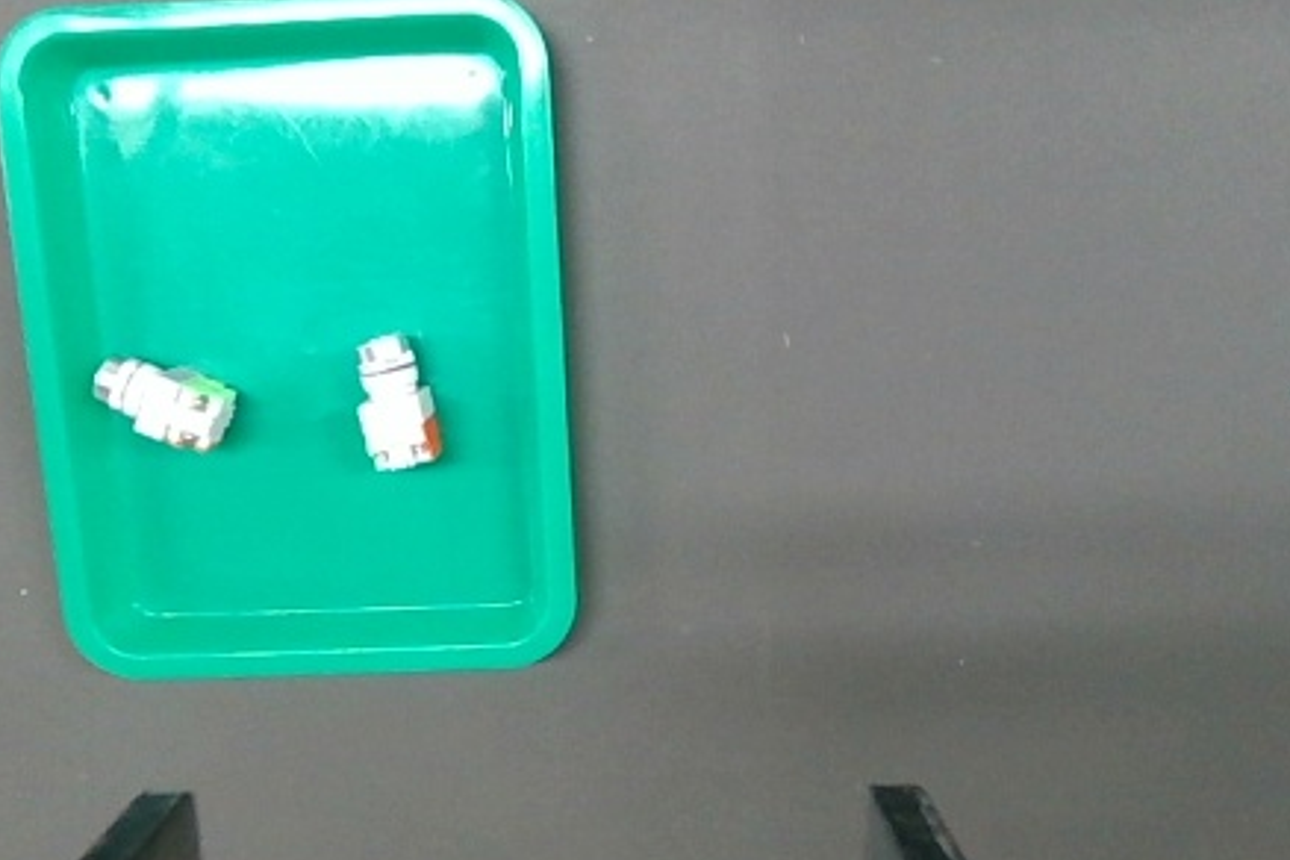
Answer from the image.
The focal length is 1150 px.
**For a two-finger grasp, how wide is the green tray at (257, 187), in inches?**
10.5 inches

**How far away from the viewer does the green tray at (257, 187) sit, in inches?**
22.5 inches

